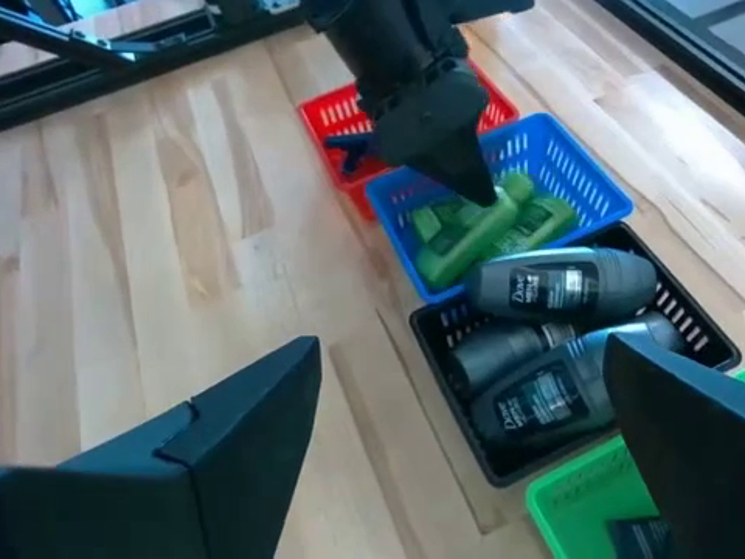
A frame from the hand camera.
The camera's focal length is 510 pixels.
1. how much do we shift the wrist sideways to center the fingers on the red basket located at (332,117)
93 mm to the left
2. Is the green basket located at (592,491) positioned less than 90 mm from the arm's fingertips?
no
3. Measure how far the green bottle located at (547,216) is from the gripper's fingertips.
around 280 mm
